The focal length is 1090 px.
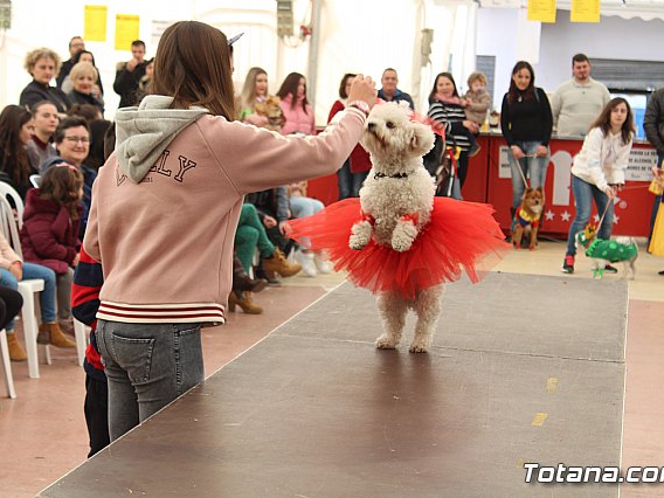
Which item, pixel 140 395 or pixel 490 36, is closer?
pixel 140 395

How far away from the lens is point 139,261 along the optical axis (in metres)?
2.48

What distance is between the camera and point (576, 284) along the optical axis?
4.52m

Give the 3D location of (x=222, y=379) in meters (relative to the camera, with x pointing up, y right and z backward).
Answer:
(-0.33, -0.28, -2.79)

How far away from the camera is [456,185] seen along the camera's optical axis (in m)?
10.4

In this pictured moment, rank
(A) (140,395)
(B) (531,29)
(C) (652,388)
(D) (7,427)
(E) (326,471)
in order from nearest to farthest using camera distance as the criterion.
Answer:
1. (E) (326,471)
2. (A) (140,395)
3. (D) (7,427)
4. (C) (652,388)
5. (B) (531,29)

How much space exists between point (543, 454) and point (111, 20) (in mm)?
8996

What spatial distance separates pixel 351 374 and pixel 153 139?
89 cm

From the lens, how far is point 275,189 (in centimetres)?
788

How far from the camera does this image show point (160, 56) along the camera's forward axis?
2.47 meters

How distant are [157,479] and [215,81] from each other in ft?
3.07

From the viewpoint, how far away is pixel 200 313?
2487 mm

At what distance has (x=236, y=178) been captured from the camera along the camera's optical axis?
246cm

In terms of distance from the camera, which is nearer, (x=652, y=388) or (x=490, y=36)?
(x=652, y=388)

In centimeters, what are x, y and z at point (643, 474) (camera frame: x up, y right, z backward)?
(-69, 95, -334)

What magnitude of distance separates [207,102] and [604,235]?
709 cm

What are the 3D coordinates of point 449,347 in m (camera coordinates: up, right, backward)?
(-0.30, 0.35, -3.30)

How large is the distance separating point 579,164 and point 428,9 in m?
2.94

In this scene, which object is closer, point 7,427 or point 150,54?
point 7,427

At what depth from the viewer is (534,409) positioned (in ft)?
8.60

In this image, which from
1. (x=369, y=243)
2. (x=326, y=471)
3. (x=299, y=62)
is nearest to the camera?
(x=326, y=471)

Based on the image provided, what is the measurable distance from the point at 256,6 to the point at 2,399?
6.45 metres

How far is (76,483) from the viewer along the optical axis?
1969 mm
